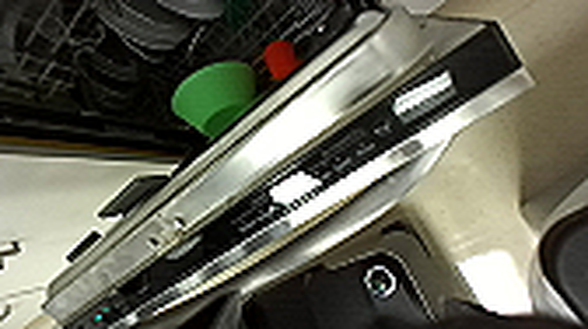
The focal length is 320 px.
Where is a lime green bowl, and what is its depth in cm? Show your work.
Position in the image: (211, 99)
Edges: (189, 121), (246, 64)
Span in the image = √((246 - 189)² + (121 - 64)²) = 81 px
Real span ≈ 17.0 cm
Distance from the camera = focal length × real span / span in the image = 320 × 17.0 / 81 = 67.2 cm
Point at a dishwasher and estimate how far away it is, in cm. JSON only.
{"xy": [264, 204], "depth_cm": 27.1}
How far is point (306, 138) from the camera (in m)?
0.24
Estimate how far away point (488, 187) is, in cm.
76.5
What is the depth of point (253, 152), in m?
0.26
